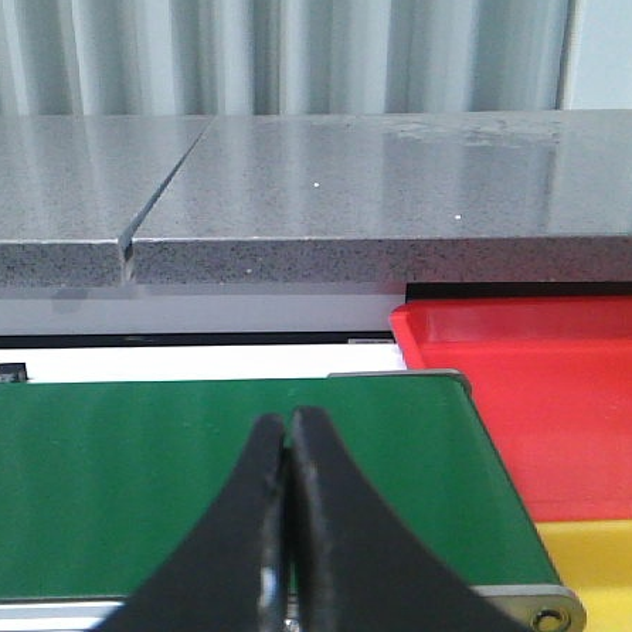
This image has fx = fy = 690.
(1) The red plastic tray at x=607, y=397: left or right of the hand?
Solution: right
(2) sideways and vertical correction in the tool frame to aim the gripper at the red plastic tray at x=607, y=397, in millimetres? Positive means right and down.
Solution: (220, 175)
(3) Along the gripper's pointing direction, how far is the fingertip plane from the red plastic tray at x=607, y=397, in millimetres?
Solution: 319
